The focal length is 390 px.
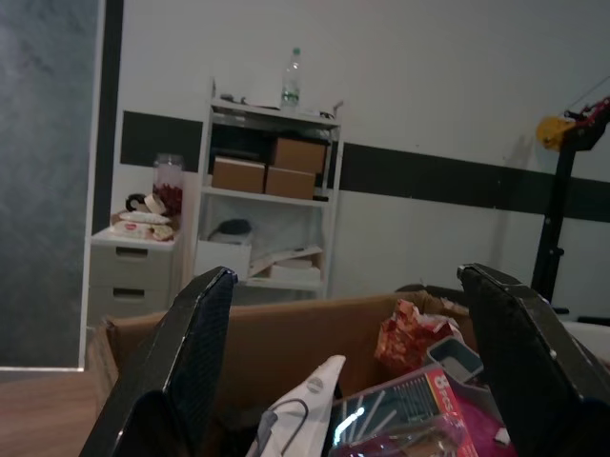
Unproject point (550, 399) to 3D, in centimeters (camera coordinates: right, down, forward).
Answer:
(4.4, 3.1, 6.9)

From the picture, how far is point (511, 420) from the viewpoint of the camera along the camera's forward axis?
0.268ft

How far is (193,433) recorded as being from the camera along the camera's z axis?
0.073 m

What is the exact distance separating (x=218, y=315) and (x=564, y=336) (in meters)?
0.072

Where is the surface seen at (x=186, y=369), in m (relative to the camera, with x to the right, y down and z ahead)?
(-0.022, 0.026, 0.071)

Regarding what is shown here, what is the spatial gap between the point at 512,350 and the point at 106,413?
7.8 cm

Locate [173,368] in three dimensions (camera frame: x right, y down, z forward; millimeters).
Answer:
(-23, 25, 67)

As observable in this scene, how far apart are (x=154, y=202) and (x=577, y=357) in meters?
1.482

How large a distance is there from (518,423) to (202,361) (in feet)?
0.217

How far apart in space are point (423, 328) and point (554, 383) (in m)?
0.408

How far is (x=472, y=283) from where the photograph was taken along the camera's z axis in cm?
10.0

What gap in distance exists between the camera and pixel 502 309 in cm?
8.5

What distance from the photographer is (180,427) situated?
0.068m

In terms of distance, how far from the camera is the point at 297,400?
1.127ft

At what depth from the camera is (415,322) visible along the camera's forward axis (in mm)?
468

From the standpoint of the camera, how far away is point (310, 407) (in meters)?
0.341

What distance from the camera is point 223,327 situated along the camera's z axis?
9.6 centimetres
